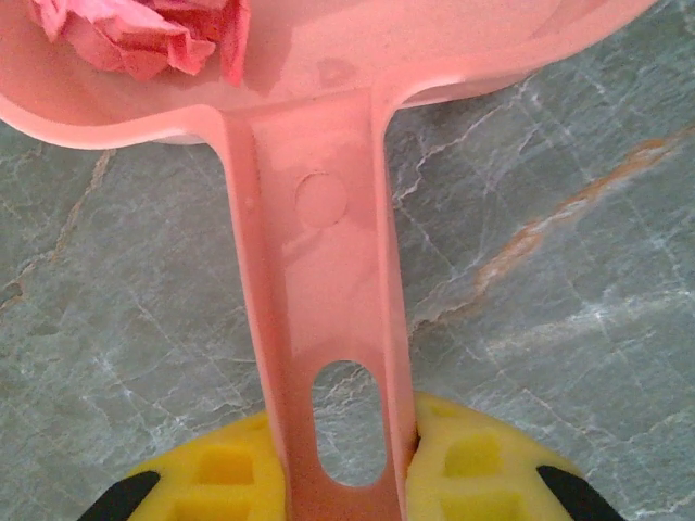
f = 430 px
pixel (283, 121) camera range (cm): 7.7
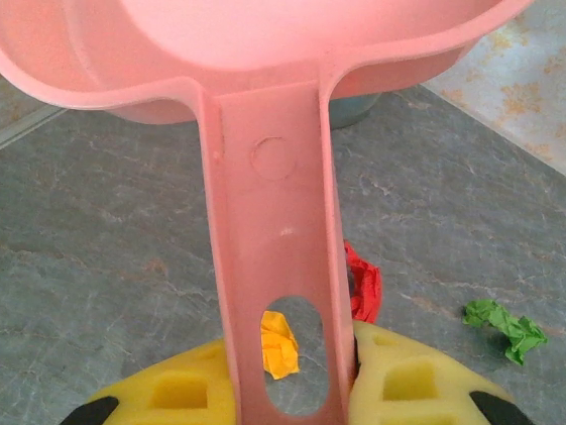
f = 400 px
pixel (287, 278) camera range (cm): 8.1
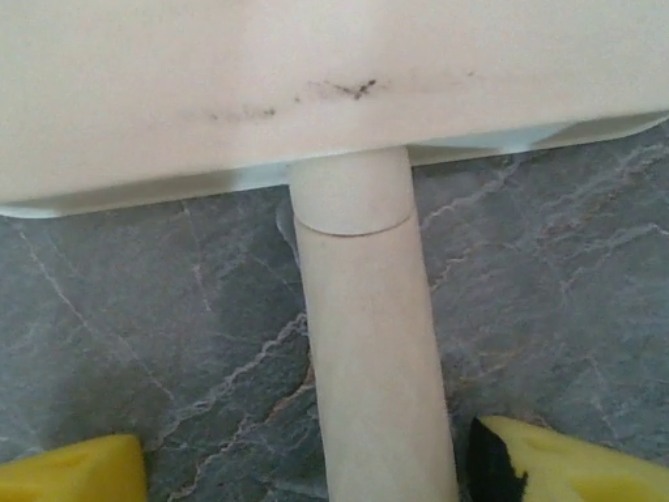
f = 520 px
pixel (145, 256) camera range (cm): 9.2
